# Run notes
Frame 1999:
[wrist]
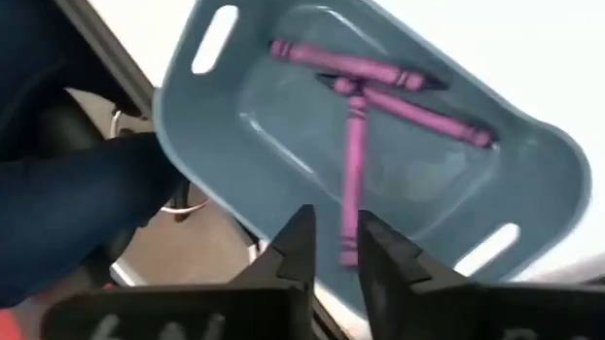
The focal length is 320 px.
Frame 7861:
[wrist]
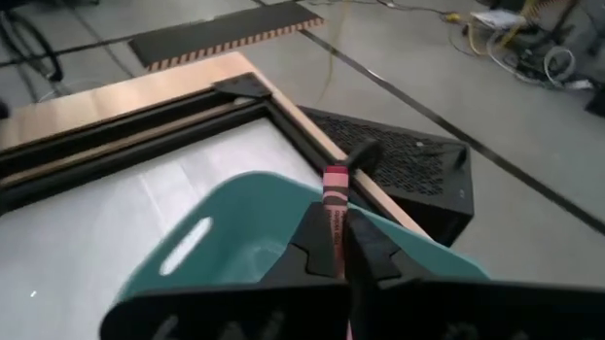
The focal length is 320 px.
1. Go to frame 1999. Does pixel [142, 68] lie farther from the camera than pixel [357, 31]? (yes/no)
Yes.
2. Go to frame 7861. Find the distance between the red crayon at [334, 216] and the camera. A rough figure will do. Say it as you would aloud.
Ten centimetres.
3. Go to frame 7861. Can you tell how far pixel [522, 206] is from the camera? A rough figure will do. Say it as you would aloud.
One hundred twenty-two centimetres.
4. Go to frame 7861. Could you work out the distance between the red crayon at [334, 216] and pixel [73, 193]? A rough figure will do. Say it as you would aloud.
Thirty-three centimetres.
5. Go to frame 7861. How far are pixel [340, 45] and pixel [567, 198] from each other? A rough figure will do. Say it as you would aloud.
One hundred fifty-eight centimetres.
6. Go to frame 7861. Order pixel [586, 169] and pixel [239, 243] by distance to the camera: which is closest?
Pixel [239, 243].
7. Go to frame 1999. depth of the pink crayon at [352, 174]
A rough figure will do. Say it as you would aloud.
Sixteen centimetres.
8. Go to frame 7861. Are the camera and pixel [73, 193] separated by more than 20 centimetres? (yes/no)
Yes.
